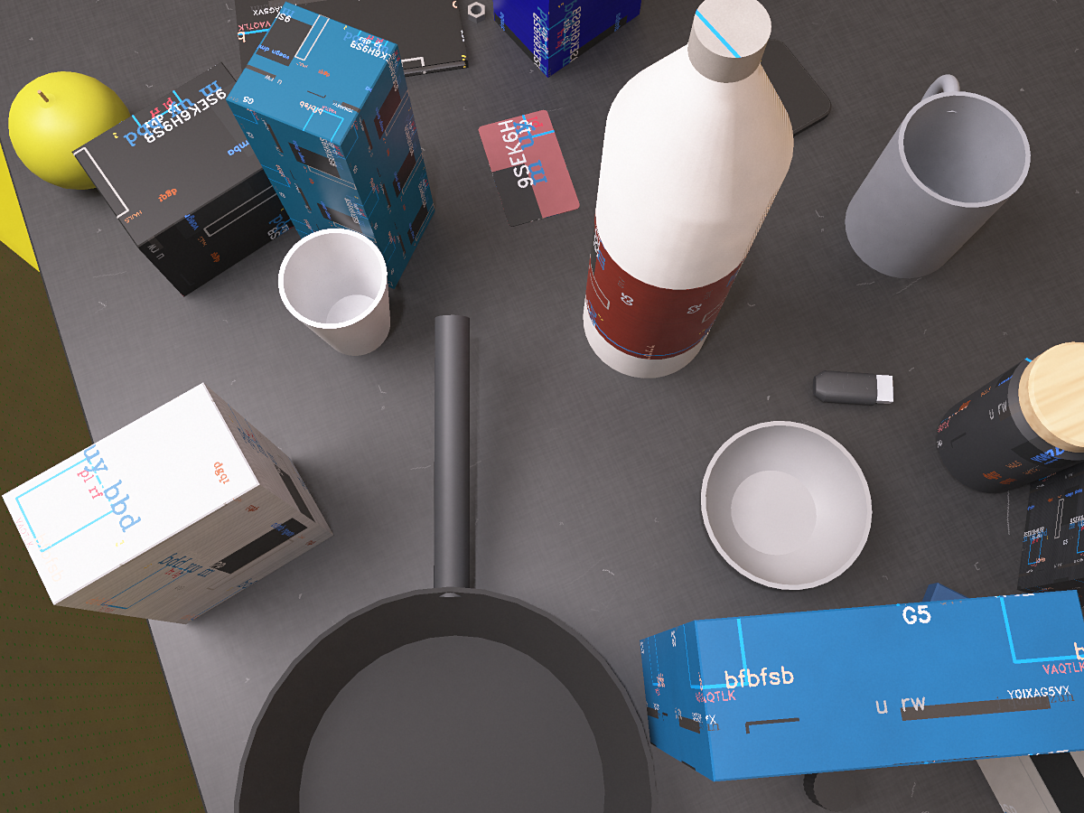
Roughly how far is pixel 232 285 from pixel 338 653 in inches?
10.76

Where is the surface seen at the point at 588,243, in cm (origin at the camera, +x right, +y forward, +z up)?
(3.4, 67.8, 11.8)

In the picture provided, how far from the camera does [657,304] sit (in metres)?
0.524

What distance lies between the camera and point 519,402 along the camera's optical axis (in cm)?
64.5

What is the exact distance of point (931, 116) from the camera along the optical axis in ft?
2.006

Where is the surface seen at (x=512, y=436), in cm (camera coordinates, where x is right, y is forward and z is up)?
(-2.0, 63.8, -2.1)

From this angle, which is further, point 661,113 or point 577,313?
point 577,313

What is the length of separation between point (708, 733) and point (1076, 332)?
0.458 metres

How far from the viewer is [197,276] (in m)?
0.655

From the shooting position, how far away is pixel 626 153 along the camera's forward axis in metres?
0.425

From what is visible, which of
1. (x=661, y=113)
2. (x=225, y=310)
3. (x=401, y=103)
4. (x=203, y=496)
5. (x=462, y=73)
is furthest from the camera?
(x=462, y=73)

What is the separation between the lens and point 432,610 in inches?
22.71

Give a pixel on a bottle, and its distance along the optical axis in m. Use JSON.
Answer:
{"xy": [684, 191], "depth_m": 0.416}

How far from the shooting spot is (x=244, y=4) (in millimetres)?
722

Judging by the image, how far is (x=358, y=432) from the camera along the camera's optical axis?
639mm

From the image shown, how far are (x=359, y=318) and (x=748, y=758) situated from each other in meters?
0.342

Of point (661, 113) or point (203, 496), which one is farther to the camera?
point (203, 496)

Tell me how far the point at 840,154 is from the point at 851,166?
0.012 metres

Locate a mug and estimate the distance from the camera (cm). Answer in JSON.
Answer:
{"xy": [949, 163], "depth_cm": 65.4}
